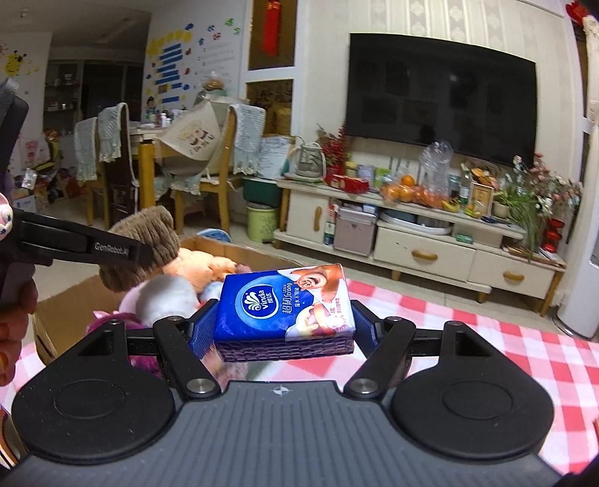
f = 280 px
**Tell me which of the spot at (118, 89) and the spot at (119, 42) is more distant from the lens.**
The spot at (118, 89)

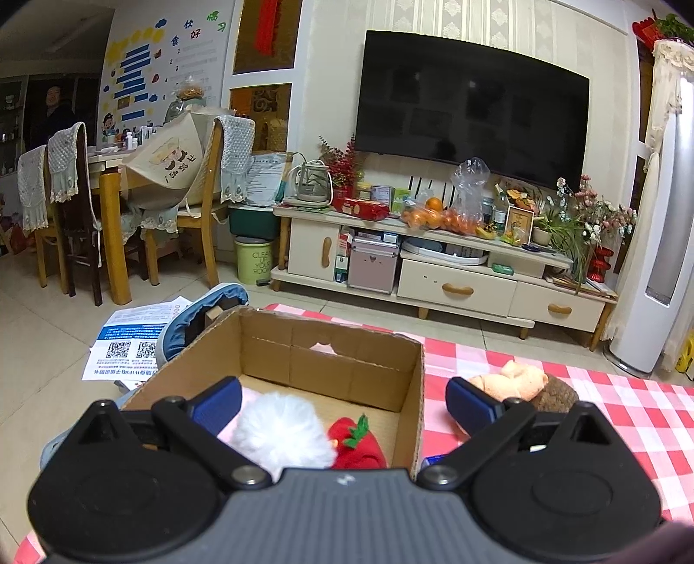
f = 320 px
**Tell me which of the spot at (152, 163) and the spot at (534, 216) is more distant from the lens.**
The spot at (534, 216)

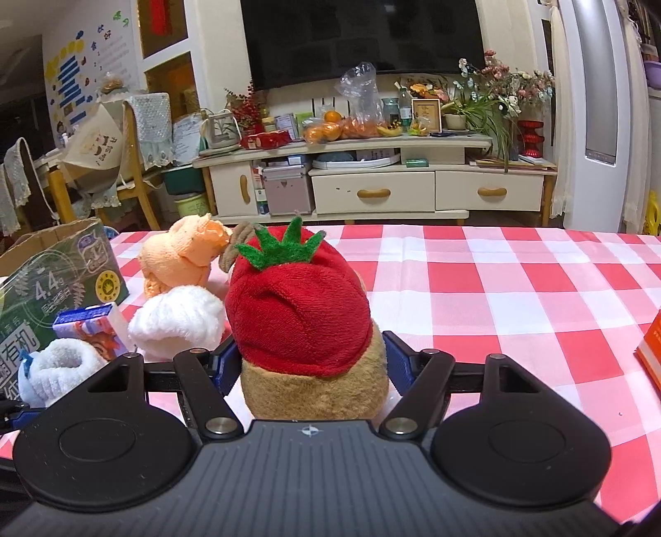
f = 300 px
**Tell me which of the spot at (496, 158) and the spot at (430, 391) is more distant from the lens.**
The spot at (496, 158)

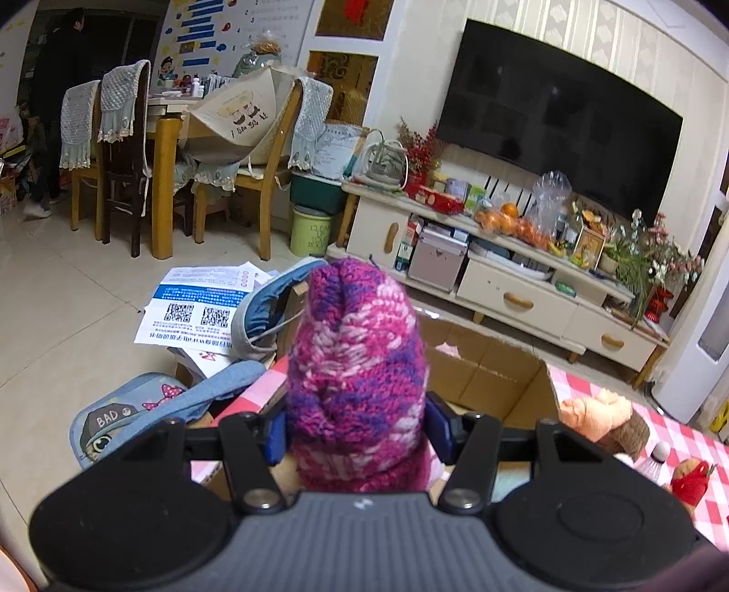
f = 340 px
**Tell me which of the spot at (129, 502) and the spot at (399, 442) is more distant from the lens.**
The spot at (399, 442)

